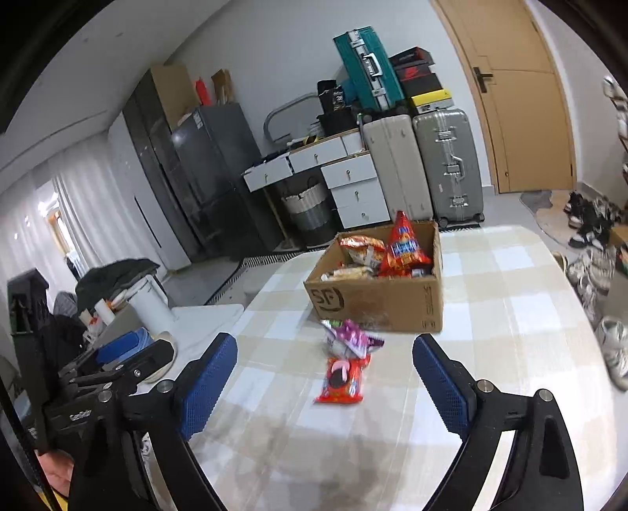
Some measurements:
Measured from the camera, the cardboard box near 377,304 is 35.7 cm away.
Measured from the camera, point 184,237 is 291.1 cm away.
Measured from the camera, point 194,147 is 193.5 cm away.
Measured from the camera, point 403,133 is 132.4 cm away.
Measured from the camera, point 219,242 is 266.0 cm away.
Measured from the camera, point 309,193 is 193.3 cm away.
